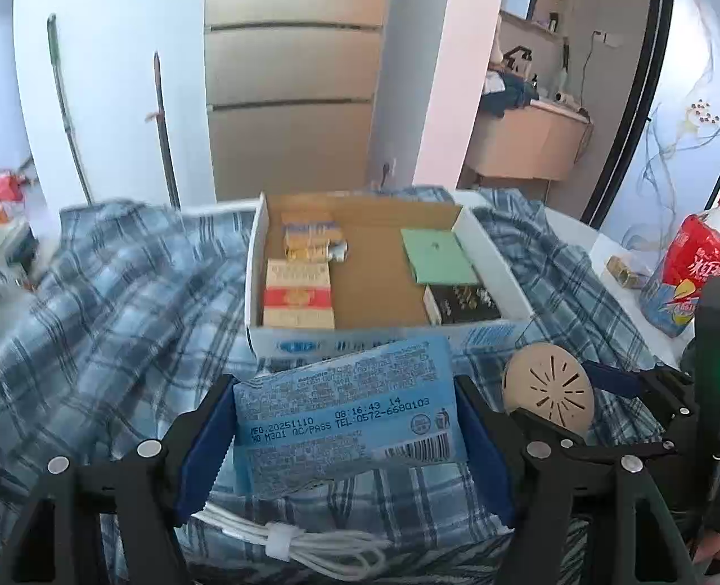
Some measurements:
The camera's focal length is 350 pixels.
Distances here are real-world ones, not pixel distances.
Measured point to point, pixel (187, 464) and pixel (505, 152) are 1.66 m apart.
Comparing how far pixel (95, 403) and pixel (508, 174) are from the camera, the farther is pixel (508, 174).
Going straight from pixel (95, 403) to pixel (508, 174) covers 1.74 m.
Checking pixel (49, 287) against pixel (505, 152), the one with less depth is pixel (49, 287).
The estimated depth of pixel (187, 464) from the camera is 0.07 m.
